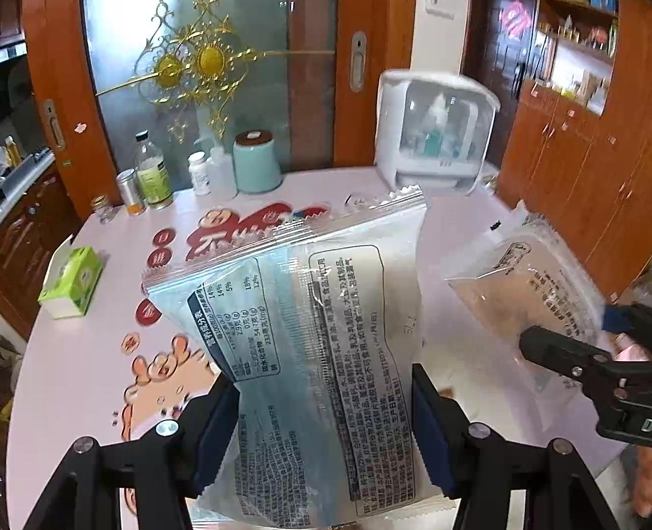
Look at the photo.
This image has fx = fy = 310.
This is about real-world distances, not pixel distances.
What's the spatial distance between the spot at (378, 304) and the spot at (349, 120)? 0.745m
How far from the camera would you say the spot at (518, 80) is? 2.002m
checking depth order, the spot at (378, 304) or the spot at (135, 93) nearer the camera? the spot at (378, 304)
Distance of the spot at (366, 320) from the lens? 0.101m
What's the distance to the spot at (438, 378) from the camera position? 0.374m
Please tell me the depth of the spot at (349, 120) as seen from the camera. 0.734m
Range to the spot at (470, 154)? 0.644m
